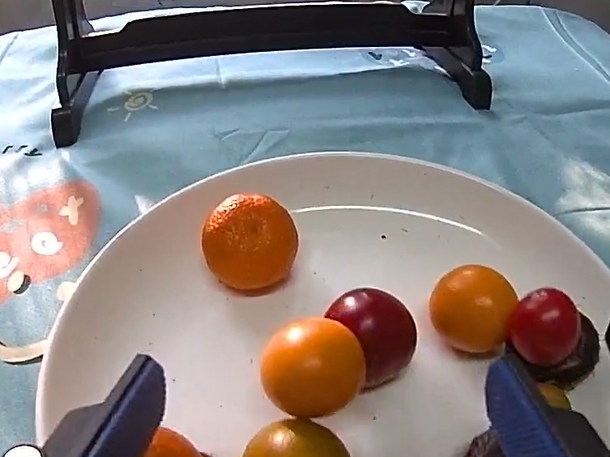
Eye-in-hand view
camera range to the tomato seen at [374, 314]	19 cm
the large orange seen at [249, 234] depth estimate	22 cm
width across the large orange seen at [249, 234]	4 cm
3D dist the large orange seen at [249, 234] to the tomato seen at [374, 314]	7 cm
